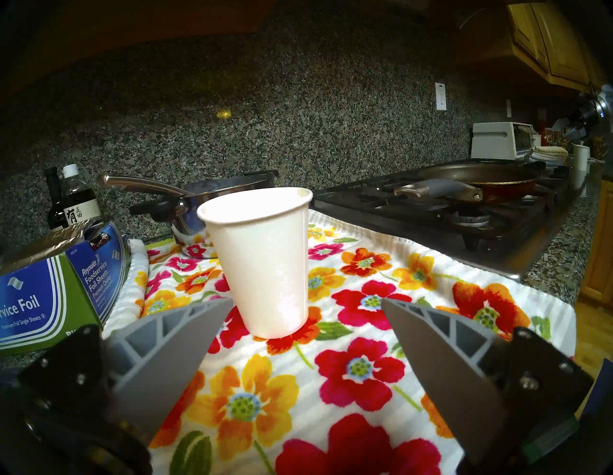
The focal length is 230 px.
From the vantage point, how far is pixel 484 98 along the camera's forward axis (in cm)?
102.2

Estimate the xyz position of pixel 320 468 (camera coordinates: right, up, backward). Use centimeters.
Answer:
(0.7, -10.9, -9.2)

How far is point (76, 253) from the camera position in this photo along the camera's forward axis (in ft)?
0.65

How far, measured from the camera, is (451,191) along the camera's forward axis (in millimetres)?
255

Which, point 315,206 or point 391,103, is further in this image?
point 391,103

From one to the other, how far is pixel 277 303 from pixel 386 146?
792 mm

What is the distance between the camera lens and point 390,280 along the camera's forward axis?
0.776 ft

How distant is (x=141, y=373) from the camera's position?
0.191 ft

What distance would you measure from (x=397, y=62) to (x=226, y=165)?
697 millimetres

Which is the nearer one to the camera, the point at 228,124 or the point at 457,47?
the point at 228,124

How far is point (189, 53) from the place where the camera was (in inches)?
18.21

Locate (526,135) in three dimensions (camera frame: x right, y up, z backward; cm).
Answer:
(108.1, 50.5, -91.6)

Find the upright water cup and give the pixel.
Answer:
[261, 262]

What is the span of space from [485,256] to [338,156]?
22.01 inches

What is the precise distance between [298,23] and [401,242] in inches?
26.40

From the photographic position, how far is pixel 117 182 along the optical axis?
0.22 meters

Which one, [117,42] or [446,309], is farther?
[117,42]

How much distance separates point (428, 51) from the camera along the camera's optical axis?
77.9 cm
